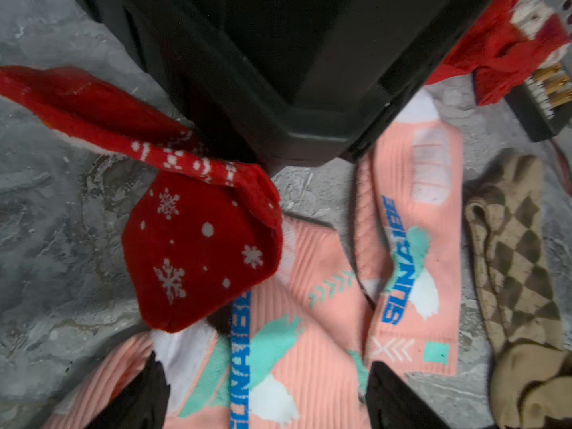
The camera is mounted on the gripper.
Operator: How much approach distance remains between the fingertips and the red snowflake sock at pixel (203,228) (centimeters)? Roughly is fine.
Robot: 6
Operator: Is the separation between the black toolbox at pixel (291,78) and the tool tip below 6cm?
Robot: no
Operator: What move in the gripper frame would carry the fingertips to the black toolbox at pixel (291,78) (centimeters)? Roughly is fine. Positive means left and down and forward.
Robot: (-1, -9, +2)
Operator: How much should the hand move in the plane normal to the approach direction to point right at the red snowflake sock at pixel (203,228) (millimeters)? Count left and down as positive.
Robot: (+34, -24)
